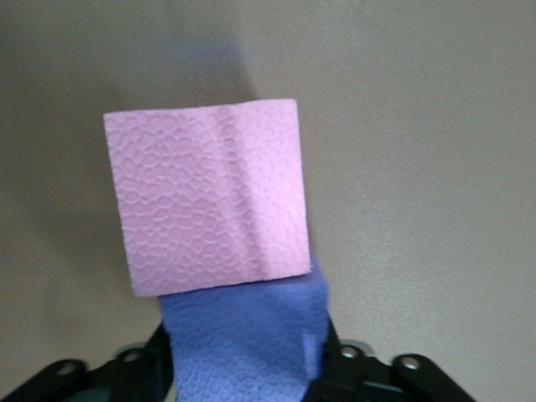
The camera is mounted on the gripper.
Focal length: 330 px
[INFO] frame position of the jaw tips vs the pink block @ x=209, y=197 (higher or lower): lower
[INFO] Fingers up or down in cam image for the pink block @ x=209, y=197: up
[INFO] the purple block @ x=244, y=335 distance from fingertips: 2.0 in
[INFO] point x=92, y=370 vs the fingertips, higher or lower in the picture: lower
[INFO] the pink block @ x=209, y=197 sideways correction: 0.4 in left
